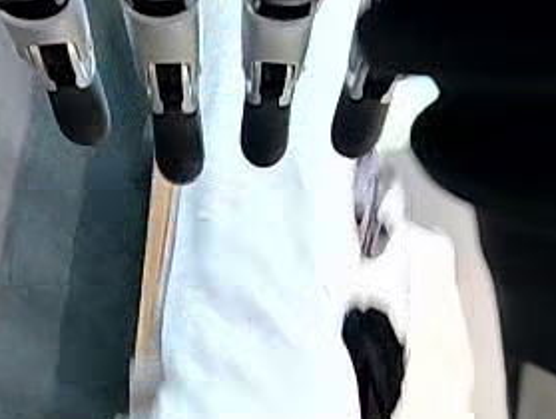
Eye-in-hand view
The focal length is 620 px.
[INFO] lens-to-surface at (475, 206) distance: 7.6 cm
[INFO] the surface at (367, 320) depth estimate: 86.2 cm
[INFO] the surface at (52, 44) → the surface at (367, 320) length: 76.8 cm
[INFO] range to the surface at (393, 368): 85.5 cm
